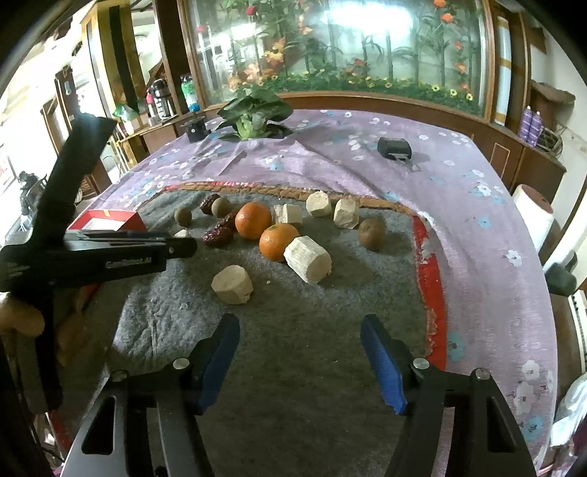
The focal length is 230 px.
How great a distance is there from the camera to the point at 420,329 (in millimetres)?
132

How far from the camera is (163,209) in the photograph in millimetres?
274

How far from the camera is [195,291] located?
17.8cm

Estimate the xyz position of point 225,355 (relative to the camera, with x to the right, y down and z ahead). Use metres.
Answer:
(-0.031, 0.041, 0.089)

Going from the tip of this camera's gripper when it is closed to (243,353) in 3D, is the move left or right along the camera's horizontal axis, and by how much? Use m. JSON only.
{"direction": "left", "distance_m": 0.036}

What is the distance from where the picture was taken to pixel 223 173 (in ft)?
1.066

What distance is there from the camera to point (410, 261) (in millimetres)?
170

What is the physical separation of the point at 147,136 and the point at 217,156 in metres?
1.565

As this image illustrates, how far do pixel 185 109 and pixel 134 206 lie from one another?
4.843 ft

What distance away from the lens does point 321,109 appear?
41.37 inches

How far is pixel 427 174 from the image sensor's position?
0.272 meters

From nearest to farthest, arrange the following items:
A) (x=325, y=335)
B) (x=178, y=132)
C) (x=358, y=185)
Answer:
1. (x=325, y=335)
2. (x=358, y=185)
3. (x=178, y=132)

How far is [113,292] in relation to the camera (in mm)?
180

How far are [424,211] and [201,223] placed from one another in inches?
9.81

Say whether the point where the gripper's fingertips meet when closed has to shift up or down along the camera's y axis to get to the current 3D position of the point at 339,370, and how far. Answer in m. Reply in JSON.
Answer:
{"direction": "down", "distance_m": 0.030}

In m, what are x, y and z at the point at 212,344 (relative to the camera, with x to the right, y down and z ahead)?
(-0.034, 0.034, 0.084)

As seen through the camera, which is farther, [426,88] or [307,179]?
[426,88]

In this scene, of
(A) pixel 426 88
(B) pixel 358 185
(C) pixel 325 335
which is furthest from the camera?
(A) pixel 426 88

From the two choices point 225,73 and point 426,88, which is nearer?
point 426,88

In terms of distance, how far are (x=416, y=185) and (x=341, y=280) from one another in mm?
186

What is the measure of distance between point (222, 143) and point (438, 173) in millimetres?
441

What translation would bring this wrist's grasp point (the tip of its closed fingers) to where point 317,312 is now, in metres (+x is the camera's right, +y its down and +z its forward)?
(0.014, -0.001, 0.025)

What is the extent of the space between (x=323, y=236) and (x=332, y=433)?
0.516 ft

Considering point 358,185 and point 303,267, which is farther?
point 358,185

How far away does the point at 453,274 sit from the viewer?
0.157 meters

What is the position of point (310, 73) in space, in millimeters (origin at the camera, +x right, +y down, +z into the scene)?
(83, -1081, 972)

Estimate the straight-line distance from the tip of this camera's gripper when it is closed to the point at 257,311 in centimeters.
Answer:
4.3
